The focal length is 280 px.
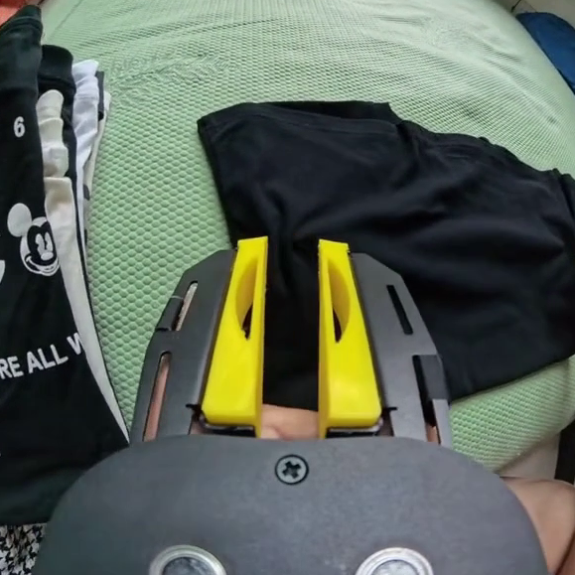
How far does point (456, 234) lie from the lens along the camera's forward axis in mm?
304

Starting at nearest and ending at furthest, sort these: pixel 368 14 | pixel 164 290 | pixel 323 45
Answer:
pixel 164 290 < pixel 323 45 < pixel 368 14

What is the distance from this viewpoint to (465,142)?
0.34 meters

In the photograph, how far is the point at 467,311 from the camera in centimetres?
29.5

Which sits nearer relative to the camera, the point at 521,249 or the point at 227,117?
the point at 227,117

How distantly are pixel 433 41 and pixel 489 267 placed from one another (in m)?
0.52

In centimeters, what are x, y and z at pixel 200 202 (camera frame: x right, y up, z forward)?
(-8.6, 8.2, 25.5)

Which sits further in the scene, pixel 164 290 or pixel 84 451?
pixel 164 290

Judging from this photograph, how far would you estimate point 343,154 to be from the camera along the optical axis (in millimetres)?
284

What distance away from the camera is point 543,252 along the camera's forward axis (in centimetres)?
32.9

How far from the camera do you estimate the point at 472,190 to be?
12.46 inches

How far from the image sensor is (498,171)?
13.18 inches

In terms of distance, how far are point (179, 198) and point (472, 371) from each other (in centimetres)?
38.0

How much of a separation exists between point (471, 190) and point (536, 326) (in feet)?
0.74

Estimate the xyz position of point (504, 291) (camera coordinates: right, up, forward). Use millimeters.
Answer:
(294, -13, 308)

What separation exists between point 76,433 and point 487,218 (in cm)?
50.4

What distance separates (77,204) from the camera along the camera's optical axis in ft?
0.58

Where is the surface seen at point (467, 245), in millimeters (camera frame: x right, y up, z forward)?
(228, 49, 306)

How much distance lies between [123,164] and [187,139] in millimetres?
73

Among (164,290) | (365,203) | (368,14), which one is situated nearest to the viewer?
(164,290)

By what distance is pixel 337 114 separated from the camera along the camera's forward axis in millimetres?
300

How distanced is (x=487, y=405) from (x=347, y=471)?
34.9cm

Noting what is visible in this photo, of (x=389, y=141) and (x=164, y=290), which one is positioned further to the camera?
(x=389, y=141)
